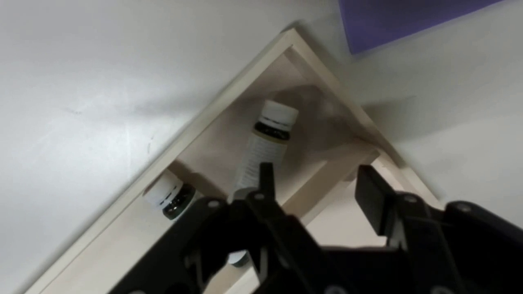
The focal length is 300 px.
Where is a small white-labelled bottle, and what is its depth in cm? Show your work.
Location: (269, 138)
Endpoints: (246, 149), (280, 162)
Size in pixels = sqrt((280 - 246)^2 + (162 - 149)^2) = 36 px
True size: about 2.2 cm
Distance from the camera = focal length * true size / size in pixels = 300 * 2.2 / 36 = 18.3 cm
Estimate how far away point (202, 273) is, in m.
0.10
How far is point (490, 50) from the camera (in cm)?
21.3
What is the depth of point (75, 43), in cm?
16.3
